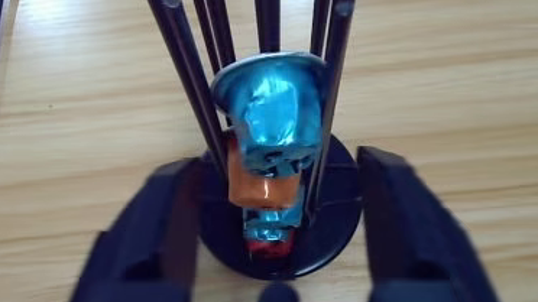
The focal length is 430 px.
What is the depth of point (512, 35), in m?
0.321
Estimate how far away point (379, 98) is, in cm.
30.5
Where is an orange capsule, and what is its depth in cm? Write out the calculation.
Location: (250, 190)
Opposite edges: (228, 167), (293, 204)
Span in pixels = √((293 − 228)² + (204 − 167)²) = 75 px
True span ≈ 2.6 cm
Depth = focal length × true span ÷ span in pixels = 430 × 2.6 ÷ 75 = 14.9 cm
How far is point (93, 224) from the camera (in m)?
0.276
